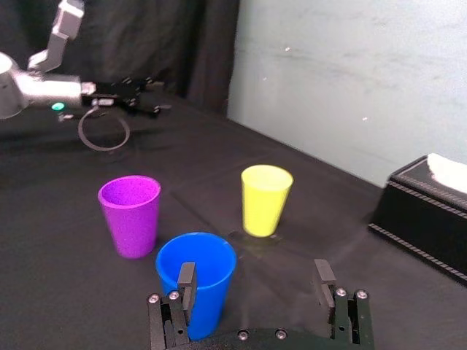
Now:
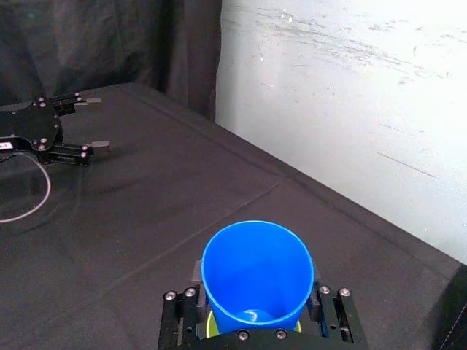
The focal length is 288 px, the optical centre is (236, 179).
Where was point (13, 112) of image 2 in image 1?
[113, 84]
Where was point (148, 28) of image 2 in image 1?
[179, 50]
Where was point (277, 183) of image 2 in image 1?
[276, 151]
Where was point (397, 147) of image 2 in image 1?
[365, 141]
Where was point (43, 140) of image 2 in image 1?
[133, 99]
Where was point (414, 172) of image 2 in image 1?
[378, 159]
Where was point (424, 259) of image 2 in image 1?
[373, 191]
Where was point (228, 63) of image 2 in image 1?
[237, 82]
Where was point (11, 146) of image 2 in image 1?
[112, 103]
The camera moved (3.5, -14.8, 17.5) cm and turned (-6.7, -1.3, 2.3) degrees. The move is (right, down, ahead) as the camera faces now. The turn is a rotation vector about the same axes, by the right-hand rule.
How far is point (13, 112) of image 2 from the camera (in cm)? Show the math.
In image 1: (113, 84)
Lens distortion: small
Without the rotation = (113, 84) rotated by (6.7, 1.3, -2.3) degrees = (111, 51)
Shift in x = 111 - 13 = 98 px
Pixels from centre = 111 - 236 = -125 px
Depth = (focal length * move right - pixels from centre * move ahead) / shift = (288 * 3.5 - (-125) * 17.5) / 98 = (1008 - (-2187.5)) / 98 = 3195.5 / 98 = 32.6 cm
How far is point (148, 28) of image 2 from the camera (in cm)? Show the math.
In image 1: (179, 50)
Lens distortion: small
Without the rotation = (179, 50) rotated by (6.7, 1.3, -2.3) degrees = (176, 10)
Shift in x = 176 - 148 = 28 px
Pixels from centre = 176 - 236 = -60 px
Depth = (focal length * move right - pixels from centre * move ahead) / shift = (288 * 3.5 - (-60) * 17.5) / 28 = (1008 - (-1050)) / 28 = 2058 / 28 = 73.5 cm
